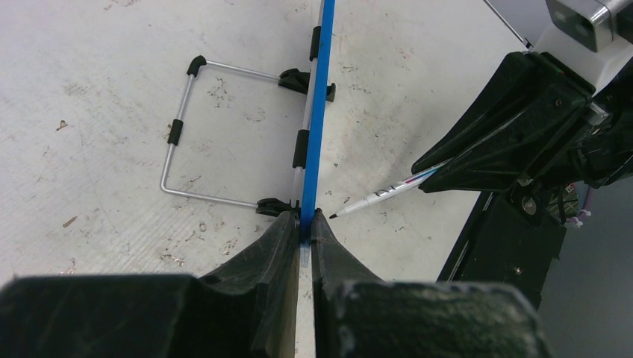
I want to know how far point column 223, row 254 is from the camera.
320 millimeters or so.
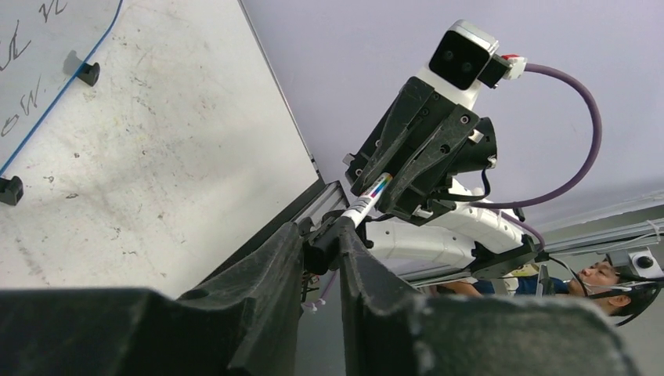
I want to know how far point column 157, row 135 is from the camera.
440 millimeters or so.
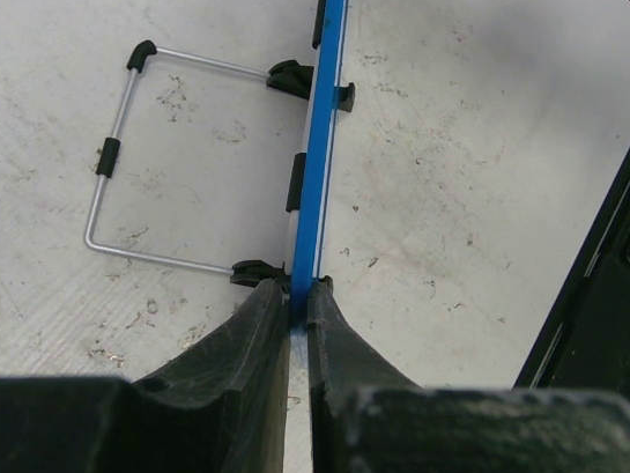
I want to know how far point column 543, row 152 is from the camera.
484 millimeters or so.
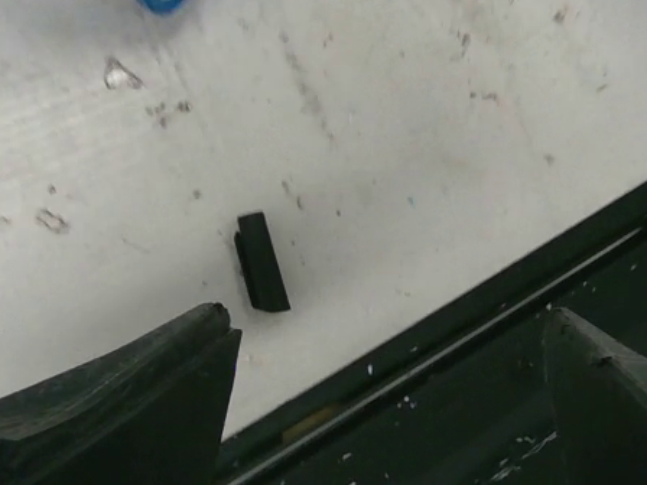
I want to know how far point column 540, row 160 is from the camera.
298 millimeters or so.
